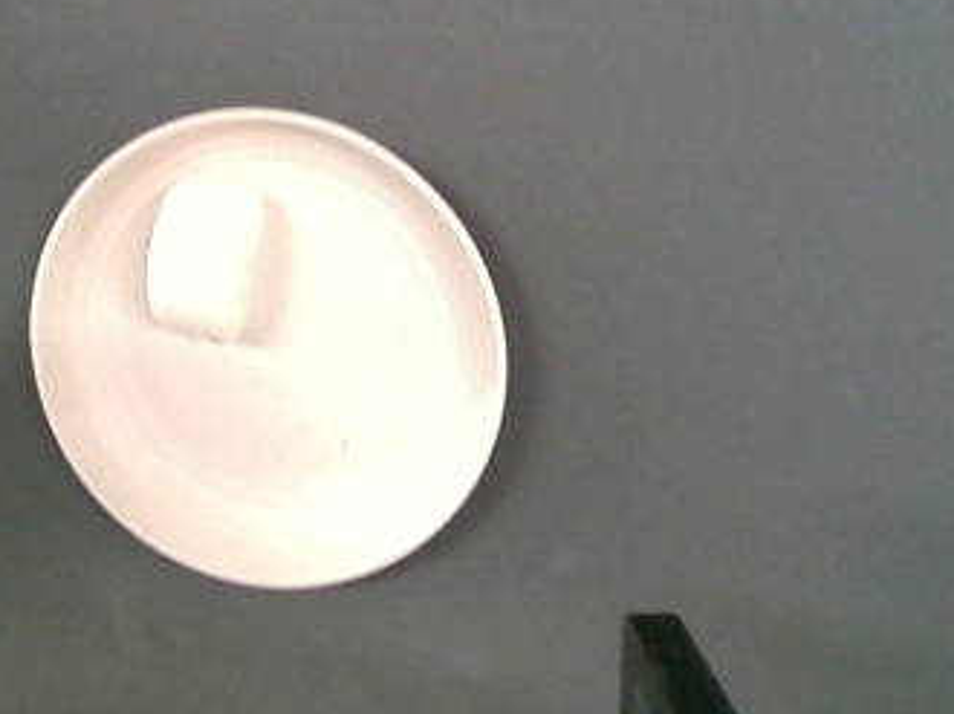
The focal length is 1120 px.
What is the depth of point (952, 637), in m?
0.44
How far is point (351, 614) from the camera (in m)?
0.49
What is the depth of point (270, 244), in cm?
45.4
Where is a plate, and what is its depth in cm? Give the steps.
Location: (296, 449)
Opposite edges: (267, 111), (267, 585)
Size in the image = 585 - 111 = 474 px
Real size ≈ 19.8 cm
Distance = focal length * real size / size in the image = 1120 * 19.8 / 474 = 46.8 cm
